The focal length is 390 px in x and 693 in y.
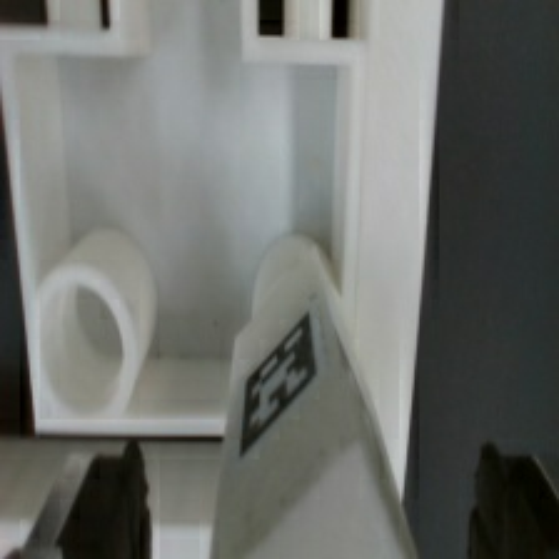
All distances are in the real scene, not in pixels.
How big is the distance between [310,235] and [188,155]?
47 mm

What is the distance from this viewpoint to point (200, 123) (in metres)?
0.139

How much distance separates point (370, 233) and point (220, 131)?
0.186ft

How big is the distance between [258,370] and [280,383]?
0.043 feet

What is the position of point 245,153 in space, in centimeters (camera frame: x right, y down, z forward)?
(-1.4, -2.5, 14.2)

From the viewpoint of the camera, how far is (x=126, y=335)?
0.124m

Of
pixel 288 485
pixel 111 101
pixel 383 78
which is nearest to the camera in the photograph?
pixel 288 485

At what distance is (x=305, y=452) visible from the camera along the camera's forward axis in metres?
0.071

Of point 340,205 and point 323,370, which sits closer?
point 323,370

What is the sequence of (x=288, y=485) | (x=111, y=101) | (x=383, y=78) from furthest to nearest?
(x=111, y=101) → (x=383, y=78) → (x=288, y=485)

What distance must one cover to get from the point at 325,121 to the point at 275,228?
0.028m

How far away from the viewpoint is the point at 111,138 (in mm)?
138

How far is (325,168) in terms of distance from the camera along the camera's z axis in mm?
144

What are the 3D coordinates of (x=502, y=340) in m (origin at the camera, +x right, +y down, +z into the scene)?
(0.090, 0.015, 0.162)

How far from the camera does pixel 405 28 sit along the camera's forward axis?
112 mm

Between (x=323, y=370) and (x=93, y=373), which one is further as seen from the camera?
(x=93, y=373)

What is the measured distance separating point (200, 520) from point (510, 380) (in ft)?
0.425

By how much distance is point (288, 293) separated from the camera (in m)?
0.119

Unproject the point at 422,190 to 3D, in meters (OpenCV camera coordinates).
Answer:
(0.042, -0.014, 0.119)

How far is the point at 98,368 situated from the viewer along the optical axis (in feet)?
0.470

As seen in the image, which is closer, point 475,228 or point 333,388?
point 333,388

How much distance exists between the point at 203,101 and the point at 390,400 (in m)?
0.086

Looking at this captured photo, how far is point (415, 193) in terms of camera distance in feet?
0.392
